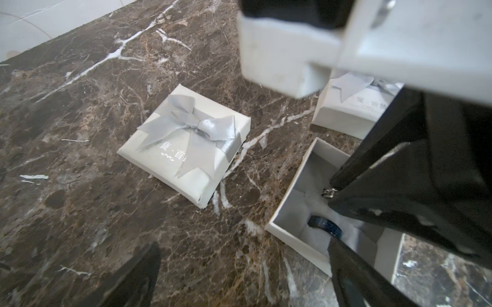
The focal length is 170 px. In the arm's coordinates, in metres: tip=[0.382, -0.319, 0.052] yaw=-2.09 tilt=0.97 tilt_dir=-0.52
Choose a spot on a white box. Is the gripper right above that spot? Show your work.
White box: at (157, 159)
Going straight down, the gripper lands at: (244, 250)
Error right in the picture ≈ -0.061 m
Error up in the picture ≈ 0.053 m
Picture right, in the arm's axes = (cos(yaw), sin(yaw)) = (cos(-2.09), sin(-2.09)) = (-0.496, -0.868)
Picture up, in the arm's axes = (-sin(yaw), cos(yaw)) = (0.868, -0.496)
Move = error right * picture right + error up * picture up = -0.061 * (-0.496, -0.868) + 0.053 * (0.868, -0.496) = (0.076, 0.027) m
Goal = tip + move = (0.382, -0.319) + (0.076, 0.027) = (0.458, -0.292) m
Distance to move = sqrt(0.076^2 + 0.027^2) = 0.081 m
Lined up (within 0.02 m)? 0.081 >= 0.02, so no
